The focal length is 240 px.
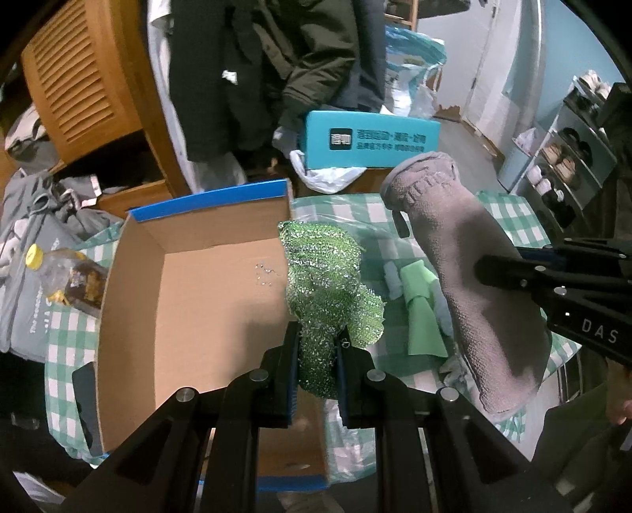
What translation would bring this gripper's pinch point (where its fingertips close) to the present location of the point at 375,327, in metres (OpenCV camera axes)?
(0.035, 0.001, 0.002)

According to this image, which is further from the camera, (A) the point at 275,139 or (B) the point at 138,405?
(A) the point at 275,139

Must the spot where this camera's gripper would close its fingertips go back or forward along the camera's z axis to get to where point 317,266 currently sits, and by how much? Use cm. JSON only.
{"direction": "back", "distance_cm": 1.8}

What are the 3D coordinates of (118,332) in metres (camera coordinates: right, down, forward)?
(-0.227, 0.078, 0.205)

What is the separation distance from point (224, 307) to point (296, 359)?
244 millimetres

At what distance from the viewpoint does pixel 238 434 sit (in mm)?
50

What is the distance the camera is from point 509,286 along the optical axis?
4.20 inches

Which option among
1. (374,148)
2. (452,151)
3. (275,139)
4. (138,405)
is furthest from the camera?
(452,151)

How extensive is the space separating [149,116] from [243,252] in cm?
54.7

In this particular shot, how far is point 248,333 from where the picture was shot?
29.1 cm

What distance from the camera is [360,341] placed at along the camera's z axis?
0.410 ft

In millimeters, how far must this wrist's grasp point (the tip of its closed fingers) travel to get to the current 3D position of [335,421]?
175

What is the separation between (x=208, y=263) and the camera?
13.29 inches

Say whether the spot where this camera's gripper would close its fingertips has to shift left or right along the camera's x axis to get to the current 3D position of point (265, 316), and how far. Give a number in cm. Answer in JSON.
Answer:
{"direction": "left", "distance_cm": 6.3}

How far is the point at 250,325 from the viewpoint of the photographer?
296mm

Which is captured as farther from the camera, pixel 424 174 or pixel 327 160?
pixel 327 160

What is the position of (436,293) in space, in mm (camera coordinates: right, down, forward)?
(183, 41, 330)

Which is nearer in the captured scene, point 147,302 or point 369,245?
point 147,302

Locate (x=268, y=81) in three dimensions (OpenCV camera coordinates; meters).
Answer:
(-0.111, -0.449, 0.456)

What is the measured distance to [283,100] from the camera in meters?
0.44

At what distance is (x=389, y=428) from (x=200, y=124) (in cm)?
58.1

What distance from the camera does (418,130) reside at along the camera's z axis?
47.8 centimetres

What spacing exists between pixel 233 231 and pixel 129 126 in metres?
0.52

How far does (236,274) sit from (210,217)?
0.288 ft

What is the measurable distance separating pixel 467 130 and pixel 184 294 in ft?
6.73

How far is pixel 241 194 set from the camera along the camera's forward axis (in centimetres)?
26.7

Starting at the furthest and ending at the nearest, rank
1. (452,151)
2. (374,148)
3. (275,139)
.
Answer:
1. (452,151)
2. (275,139)
3. (374,148)
